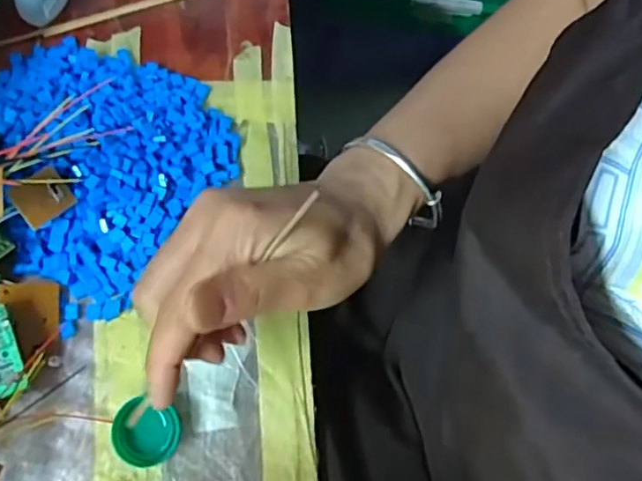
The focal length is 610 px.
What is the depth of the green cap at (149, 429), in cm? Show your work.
Edge pixels: (142, 396), (142, 468)
Actual span ≈ 3.5 cm
Span in pixels = 468 - 396 = 72 px
Distance = focal length × actual span / span in pixels = 610 × 3.5 / 72 = 29.7 cm
